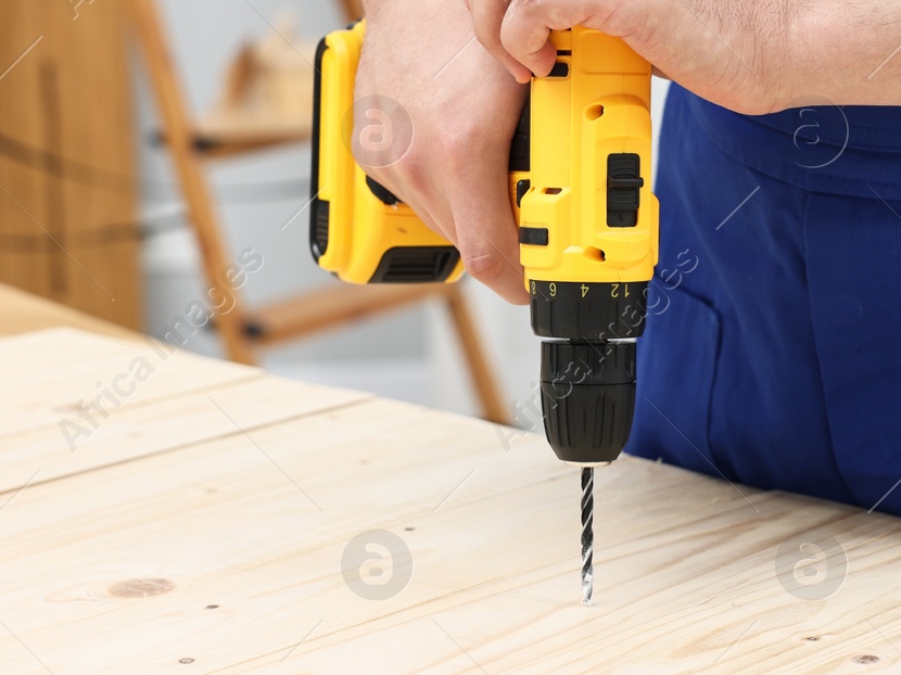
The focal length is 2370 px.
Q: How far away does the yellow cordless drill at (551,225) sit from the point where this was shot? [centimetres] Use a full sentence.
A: In this image, the depth of the yellow cordless drill at (551,225) is roughly 97.3 centimetres.
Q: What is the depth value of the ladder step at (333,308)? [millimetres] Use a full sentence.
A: The camera sees the ladder step at (333,308) at a depth of 2385 millimetres.
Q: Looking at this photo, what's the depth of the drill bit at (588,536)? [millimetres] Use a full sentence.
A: From where the picture was taken, the drill bit at (588,536) is about 1005 millimetres away.
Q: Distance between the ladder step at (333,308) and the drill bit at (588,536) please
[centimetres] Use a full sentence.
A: As the crow flies, the ladder step at (333,308) to the drill bit at (588,536) is 141.0 centimetres.
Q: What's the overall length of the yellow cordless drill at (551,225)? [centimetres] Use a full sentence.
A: Taking its longest dimension, the yellow cordless drill at (551,225) measures about 19.1 centimetres.
